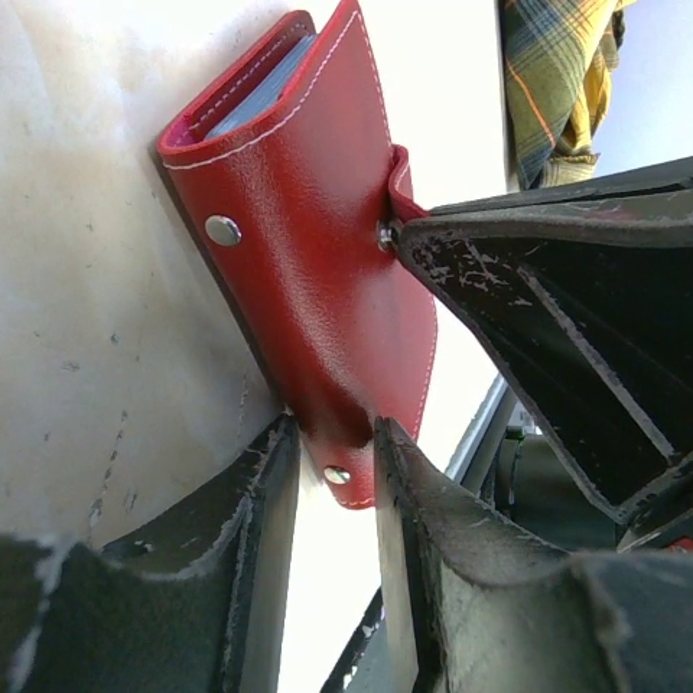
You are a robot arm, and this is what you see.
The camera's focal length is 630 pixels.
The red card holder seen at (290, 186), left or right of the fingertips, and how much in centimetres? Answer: left by 0.7
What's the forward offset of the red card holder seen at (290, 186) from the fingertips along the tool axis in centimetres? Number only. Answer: 1.6
